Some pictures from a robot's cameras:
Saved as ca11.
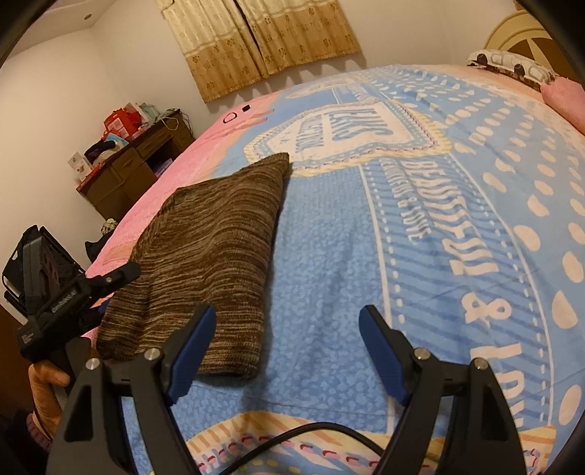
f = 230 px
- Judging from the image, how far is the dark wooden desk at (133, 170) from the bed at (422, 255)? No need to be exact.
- Approx. 1791 mm.
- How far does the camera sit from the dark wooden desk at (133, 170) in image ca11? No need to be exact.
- Approx. 1310 mm.
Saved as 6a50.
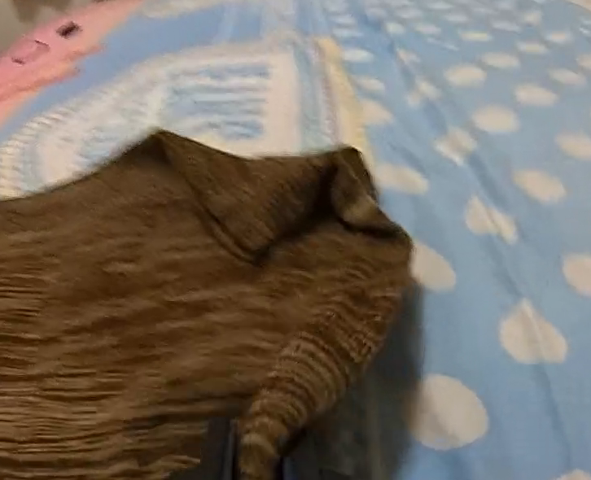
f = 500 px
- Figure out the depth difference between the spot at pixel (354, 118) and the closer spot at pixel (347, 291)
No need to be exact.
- Approx. 145 mm.
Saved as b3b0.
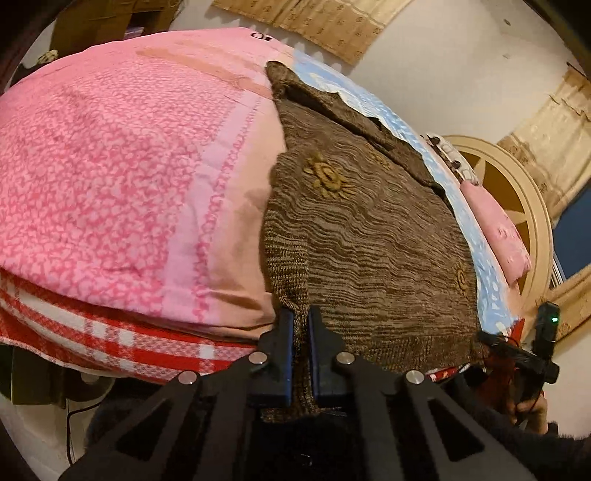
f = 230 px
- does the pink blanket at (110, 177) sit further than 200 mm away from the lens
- No.
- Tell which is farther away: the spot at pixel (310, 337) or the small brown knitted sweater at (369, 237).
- The small brown knitted sweater at (369, 237).
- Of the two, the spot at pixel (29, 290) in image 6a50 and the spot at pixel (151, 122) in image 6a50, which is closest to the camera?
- The spot at pixel (29, 290) in image 6a50.
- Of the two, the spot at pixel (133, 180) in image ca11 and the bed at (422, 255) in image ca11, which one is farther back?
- The spot at pixel (133, 180) in image ca11.
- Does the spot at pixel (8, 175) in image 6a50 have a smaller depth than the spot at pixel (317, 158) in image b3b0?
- No.
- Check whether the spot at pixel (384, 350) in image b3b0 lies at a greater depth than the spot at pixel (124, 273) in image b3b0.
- Yes.
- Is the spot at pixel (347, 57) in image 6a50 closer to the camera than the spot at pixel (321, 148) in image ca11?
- No.
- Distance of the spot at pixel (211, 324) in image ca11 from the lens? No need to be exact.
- Approx. 100 mm.
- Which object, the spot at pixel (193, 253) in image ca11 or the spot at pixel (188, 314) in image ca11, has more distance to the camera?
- The spot at pixel (193, 253) in image ca11.
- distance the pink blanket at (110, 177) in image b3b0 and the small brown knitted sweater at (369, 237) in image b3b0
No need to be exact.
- Approx. 190 mm.
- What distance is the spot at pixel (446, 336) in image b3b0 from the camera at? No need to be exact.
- Approx. 207 mm.
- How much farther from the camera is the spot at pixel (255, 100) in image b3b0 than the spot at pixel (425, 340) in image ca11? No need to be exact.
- 92 mm.
